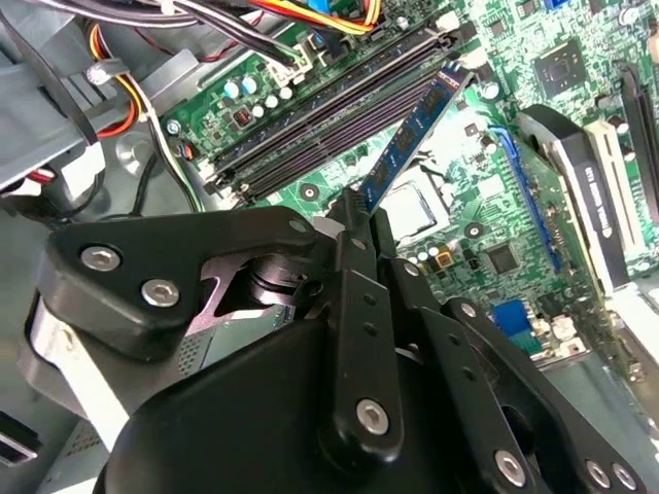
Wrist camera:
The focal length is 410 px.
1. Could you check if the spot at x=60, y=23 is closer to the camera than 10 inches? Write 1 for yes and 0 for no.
1
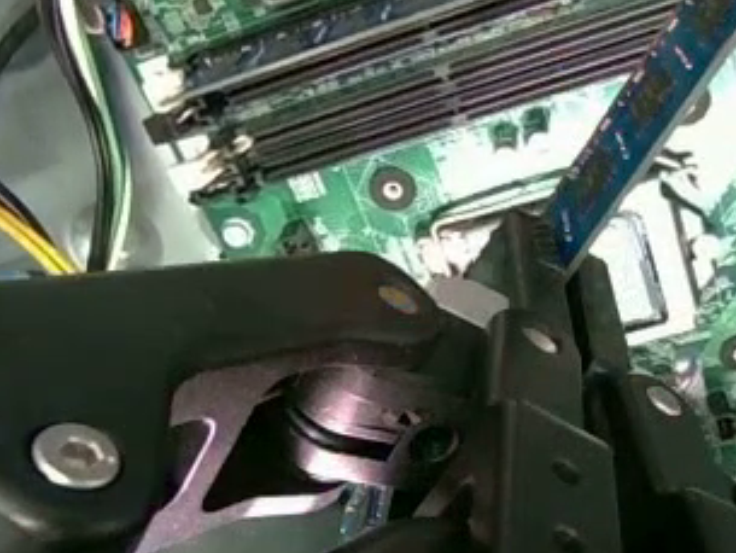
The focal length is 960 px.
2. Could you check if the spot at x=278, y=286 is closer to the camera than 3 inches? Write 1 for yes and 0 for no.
0
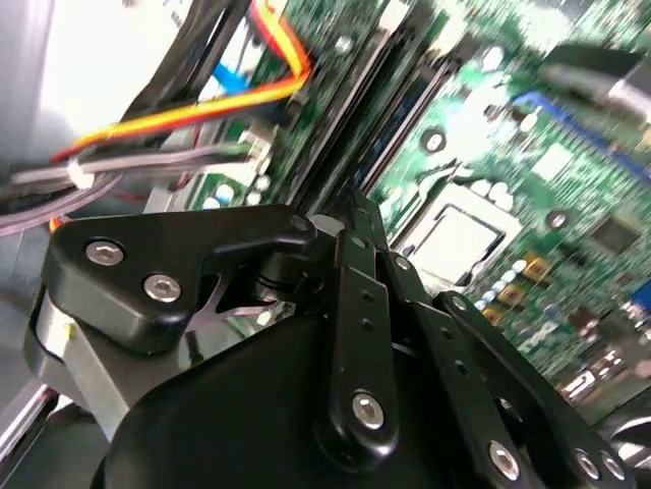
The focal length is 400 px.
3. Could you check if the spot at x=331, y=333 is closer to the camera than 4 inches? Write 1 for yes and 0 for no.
1
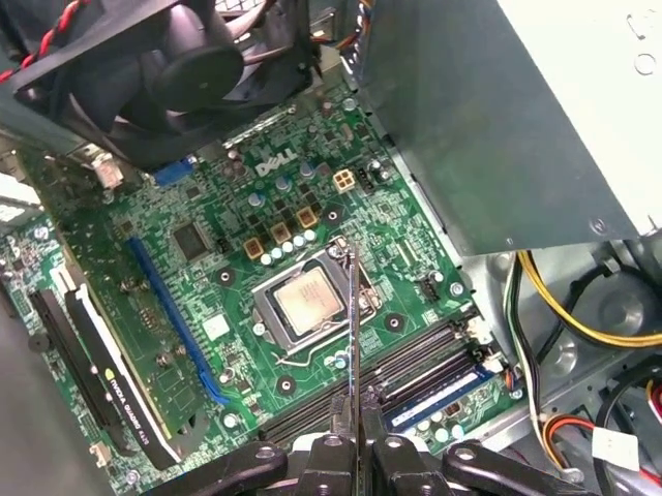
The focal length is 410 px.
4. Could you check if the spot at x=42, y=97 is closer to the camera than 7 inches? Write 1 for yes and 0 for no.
1
